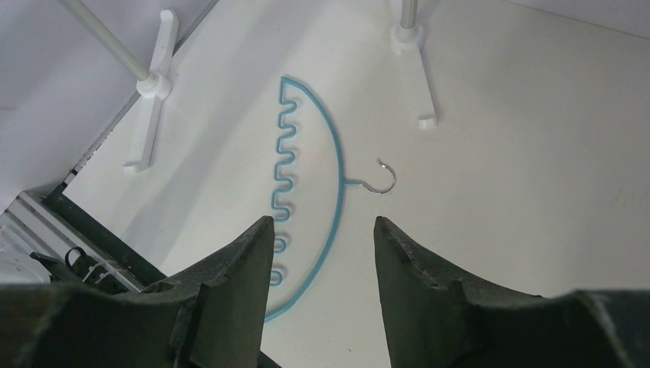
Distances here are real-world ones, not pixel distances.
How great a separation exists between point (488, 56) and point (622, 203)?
0.966ft

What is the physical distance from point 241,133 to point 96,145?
32.3 cm

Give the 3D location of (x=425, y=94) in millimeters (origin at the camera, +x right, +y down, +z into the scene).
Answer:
(156, -144, 530)

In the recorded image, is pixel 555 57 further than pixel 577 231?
Yes

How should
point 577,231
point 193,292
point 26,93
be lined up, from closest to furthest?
point 193,292
point 577,231
point 26,93

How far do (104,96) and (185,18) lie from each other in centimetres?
24.8

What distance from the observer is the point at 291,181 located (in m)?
0.53

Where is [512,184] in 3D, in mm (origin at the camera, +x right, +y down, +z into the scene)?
(267, 0, 475)

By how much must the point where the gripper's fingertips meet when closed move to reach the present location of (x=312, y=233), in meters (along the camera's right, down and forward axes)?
(-0.022, 0.058, 0.352)

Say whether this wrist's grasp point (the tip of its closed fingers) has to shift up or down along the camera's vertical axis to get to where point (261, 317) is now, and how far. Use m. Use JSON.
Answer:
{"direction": "down", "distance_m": 0.031}

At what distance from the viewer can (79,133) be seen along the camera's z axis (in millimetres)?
665

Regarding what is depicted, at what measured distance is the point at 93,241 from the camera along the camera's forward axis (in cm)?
57.0

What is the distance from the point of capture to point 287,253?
498 millimetres

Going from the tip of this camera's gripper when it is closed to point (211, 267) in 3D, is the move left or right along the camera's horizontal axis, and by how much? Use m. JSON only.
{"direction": "left", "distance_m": 0.029}

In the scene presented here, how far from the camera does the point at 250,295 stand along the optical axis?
0.329 ft

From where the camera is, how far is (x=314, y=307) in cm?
46.6

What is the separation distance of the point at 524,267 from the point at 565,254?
0.182 ft

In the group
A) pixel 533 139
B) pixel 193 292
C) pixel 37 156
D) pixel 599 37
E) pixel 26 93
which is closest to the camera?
pixel 193 292

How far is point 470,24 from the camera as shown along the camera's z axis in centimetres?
57.8

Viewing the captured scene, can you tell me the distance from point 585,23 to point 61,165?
100.0cm

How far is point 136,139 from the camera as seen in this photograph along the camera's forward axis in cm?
60.1

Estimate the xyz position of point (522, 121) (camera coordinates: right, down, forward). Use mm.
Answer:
(299, -96, 504)

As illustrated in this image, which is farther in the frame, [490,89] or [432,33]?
[432,33]

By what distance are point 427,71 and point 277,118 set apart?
270mm

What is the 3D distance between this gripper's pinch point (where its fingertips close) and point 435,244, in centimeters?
35.8

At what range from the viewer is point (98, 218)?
579 mm

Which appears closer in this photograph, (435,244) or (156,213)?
(435,244)
